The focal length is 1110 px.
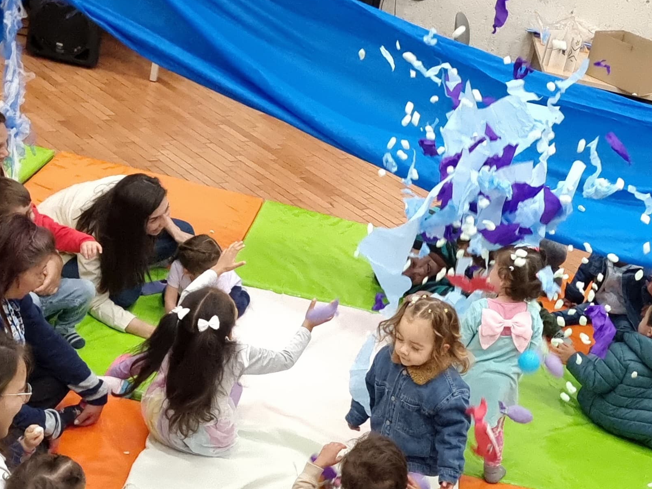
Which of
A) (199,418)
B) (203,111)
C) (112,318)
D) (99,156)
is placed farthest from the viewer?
(203,111)

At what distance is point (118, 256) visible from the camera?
3.56m

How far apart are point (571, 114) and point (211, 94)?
9.34 feet

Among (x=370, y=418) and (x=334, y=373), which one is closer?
(x=370, y=418)

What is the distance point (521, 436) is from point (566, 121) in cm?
113

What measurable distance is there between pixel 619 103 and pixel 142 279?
1737 millimetres

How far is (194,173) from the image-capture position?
16.6 feet

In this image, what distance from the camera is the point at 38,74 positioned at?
5.99m

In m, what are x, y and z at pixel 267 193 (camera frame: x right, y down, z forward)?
(-0.25, -0.22, 5.00)

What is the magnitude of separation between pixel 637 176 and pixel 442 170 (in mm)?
790

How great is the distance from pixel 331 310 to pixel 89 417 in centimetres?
74

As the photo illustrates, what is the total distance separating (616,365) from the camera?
3505mm

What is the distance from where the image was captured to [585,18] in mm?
6631

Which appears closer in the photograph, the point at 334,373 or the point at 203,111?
the point at 334,373

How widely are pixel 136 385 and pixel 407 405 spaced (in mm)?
818

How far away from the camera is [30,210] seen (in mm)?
3269

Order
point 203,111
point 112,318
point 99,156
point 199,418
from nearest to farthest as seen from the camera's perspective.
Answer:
point 199,418
point 112,318
point 99,156
point 203,111

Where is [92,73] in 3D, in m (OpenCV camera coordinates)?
(-1.24, -0.91, 6.16)

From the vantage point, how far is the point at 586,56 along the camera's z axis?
6164mm

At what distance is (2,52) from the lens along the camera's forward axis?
401 cm

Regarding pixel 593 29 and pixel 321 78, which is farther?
pixel 593 29

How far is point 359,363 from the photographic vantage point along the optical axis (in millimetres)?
3355

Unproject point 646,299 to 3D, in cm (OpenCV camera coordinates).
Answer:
(122, 21, 412)
